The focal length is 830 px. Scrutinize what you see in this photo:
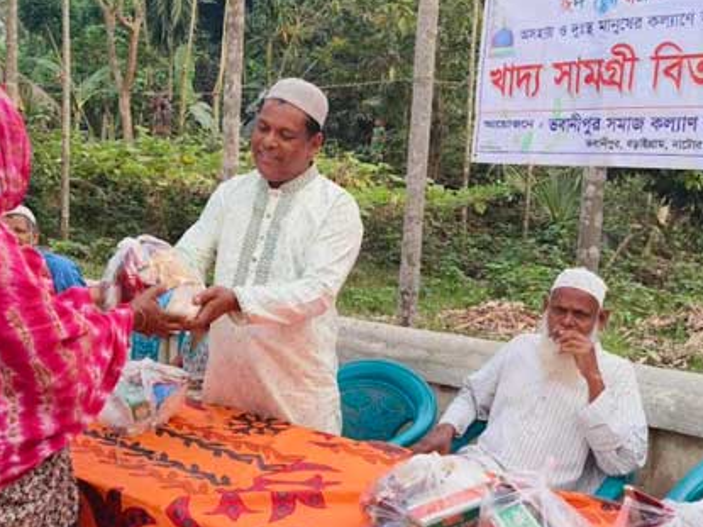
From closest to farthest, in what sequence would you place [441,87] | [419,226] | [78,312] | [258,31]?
[78,312] → [419,226] → [441,87] → [258,31]

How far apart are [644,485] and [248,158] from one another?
9326mm

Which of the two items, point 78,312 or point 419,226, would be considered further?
point 419,226

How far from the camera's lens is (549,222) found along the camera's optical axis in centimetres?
1111

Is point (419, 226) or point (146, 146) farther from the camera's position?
point (146, 146)

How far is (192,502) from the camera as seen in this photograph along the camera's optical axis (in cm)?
180

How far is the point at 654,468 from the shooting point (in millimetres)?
3090

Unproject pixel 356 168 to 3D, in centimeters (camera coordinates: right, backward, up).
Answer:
(6, -1110, 127)

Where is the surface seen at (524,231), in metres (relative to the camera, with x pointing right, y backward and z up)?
(2.23, -10.90, 0.42)

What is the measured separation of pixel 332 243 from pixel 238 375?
50 centimetres

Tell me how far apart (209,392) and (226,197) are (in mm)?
641

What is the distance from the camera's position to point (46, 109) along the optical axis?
13.6m

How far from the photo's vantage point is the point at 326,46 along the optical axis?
13.1 m

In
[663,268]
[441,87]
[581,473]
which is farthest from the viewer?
[441,87]

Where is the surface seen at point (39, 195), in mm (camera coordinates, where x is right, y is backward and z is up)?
(-4496, -11672, 979)

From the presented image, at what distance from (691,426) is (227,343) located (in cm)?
166

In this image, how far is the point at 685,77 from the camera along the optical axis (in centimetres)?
310

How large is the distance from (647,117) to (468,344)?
45.2 inches

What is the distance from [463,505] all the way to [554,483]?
1.20m

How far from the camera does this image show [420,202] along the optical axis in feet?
15.4

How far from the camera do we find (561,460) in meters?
2.69

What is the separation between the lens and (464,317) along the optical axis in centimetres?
777

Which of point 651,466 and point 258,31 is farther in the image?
point 258,31
